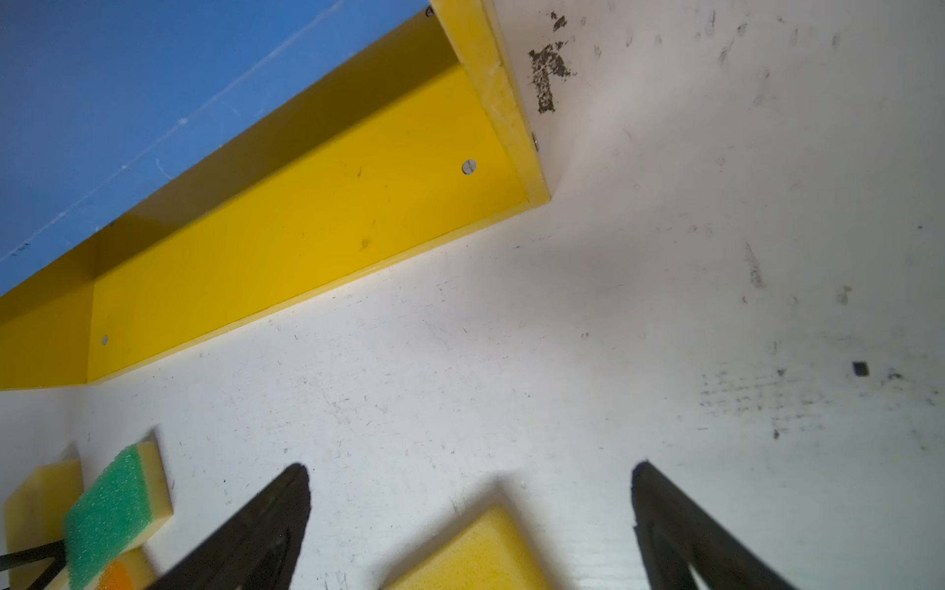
camera-relative depth of the green-topped sponge at column 116, row 515 versus the yellow sponge at column 487, row 560: closer or farther? Answer: farther
which way does the yellow sponge at column 487, row 560 need to move to get to the green-topped sponge at column 116, row 515? left or right? Answer: left
